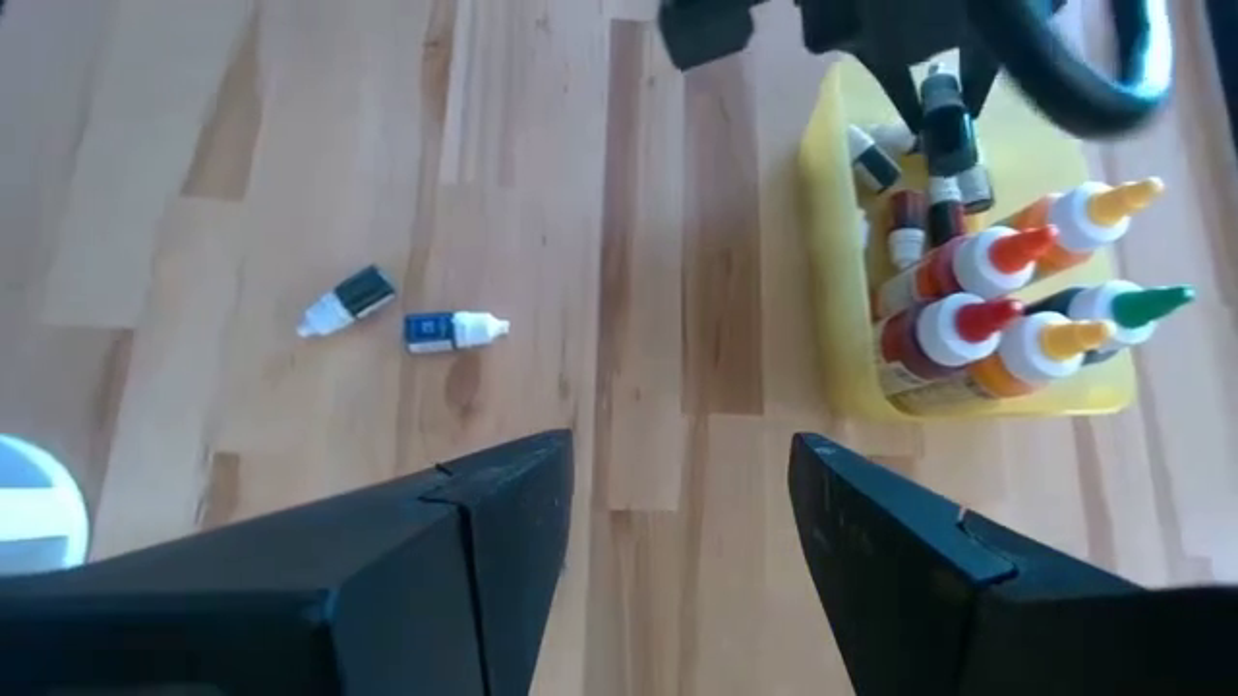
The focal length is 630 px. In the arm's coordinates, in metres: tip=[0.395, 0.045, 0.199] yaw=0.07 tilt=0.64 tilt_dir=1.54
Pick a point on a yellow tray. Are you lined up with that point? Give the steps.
Yellow tray: at (1033, 157)
Spot straight below the gripper: (621, 501)
Error right in the image ≈ 0.226 m
Error up in the image ≈ 0.186 m
Image right, in the arm's axes = (cos(yaw), sin(yaw)) = (cos(0.07), sin(0.07)) = (0.998, 0.070)
Image up, in the arm's axes = (-sin(yaw), cos(yaw)) = (-0.070, 0.998)
Move = error right * image right + error up * image up = 0.226 * (0.998, 0.070) + 0.186 * (-0.070, 0.998) = (0.213, 0.201) m
Target = tip + move = (0.395, 0.045) + (0.213, 0.201) = (0.608, 0.246) m
Distance to move = sqrt(0.213^2 + 0.201^2) = 0.293 m
Lined up (within 0.02 m)? 0.293 >= 0.02, so no
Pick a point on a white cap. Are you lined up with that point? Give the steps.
White cap: at (952, 350)
Spot straight below the gripper: (621, 501)
Error right in the image ≈ 0.122 m
Error up in the image ≈ 0.054 m
Image right, in the arm's axes = (cos(yaw), sin(yaw)) = (cos(0.07), sin(0.07)) = (0.998, 0.070)
Image up, in the arm's axes = (-sin(yaw), cos(yaw)) = (-0.070, 0.998)
Move = error right * image right + error up * image up = 0.122 * (0.998, 0.070) + 0.054 * (-0.070, 0.998) = (0.118, 0.062) m
Target = tip + move = (0.395, 0.045) + (0.118, 0.062) = (0.513, 0.107) m
Distance to move = sqrt(0.118^2 + 0.062^2) = 0.133 m
Lined up (within 0.02 m)? 0.133 >= 0.02, so no
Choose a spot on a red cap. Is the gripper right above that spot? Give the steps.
Red cap: at (981, 319)
Spot straight below the gripper: (621, 501)
Error right in the image ≈ 0.128 m
Error up in the image ≈ 0.062 m
Image right, in the arm's axes = (cos(yaw), sin(yaw)) = (cos(0.07), sin(0.07)) = (0.998, 0.070)
Image up, in the arm's axes = (-sin(yaw), cos(yaw)) = (-0.070, 0.998)
Move = error right * image right + error up * image up = 0.128 * (0.998, 0.070) + 0.062 * (-0.070, 0.998) = (0.123, 0.071) m
Target = tip + move = (0.395, 0.045) + (0.123, 0.071) = (0.518, 0.116) m
Distance to move = sqrt(0.123^2 + 0.071^2) = 0.142 m
Lined up (within 0.02 m)? 0.142 >= 0.02, so no
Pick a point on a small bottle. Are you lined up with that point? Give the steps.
Small bottle: at (362, 292)
Spot straight below the gripper: (621, 501)
Error right in the image ≈ -0.126 m
Error up in the image ≈ 0.094 m
Image right, in the arm's axes = (cos(yaw), sin(yaw)) = (cos(0.07), sin(0.07)) = (0.998, 0.070)
Image up, in the arm's axes = (-sin(yaw), cos(yaw)) = (-0.070, 0.998)
Move = error right * image right + error up * image up = -0.126 * (0.998, 0.070) + 0.094 * (-0.070, 0.998) = (-0.132, 0.085) m
Target = tip + move = (0.395, 0.045) + (-0.132, 0.085) = (0.263, 0.130) m
Distance to move = sqrt((-0.132)^2 + 0.085^2) = 0.157 m
Lined up (within 0.02 m)? 0.157 >= 0.02, so no
